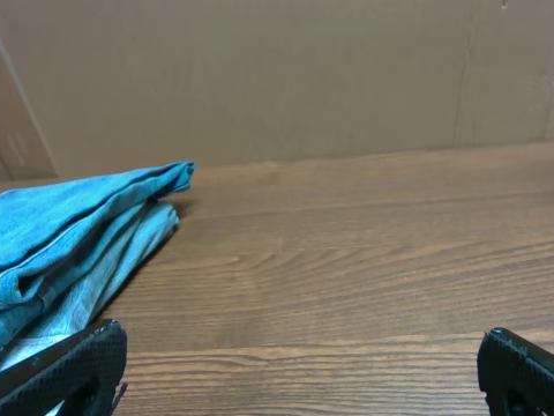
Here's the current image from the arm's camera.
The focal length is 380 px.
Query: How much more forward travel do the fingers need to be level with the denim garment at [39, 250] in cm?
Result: 16.8
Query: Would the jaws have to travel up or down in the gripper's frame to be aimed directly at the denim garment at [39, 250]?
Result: down
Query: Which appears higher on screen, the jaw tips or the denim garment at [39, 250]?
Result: the denim garment at [39, 250]
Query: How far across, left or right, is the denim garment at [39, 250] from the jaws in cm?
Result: left: 20.1
